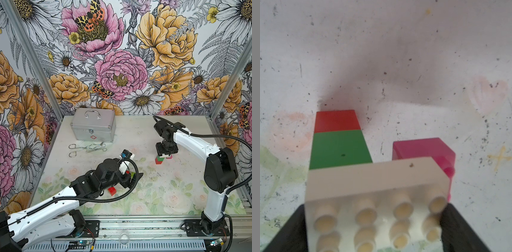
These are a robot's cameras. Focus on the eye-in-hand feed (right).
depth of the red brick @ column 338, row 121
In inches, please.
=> 6.1 in
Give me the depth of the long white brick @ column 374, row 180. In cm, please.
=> 8.8 cm
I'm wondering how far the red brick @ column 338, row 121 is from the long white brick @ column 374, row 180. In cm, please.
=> 7.5 cm
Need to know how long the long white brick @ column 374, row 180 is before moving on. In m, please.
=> 0.059 m
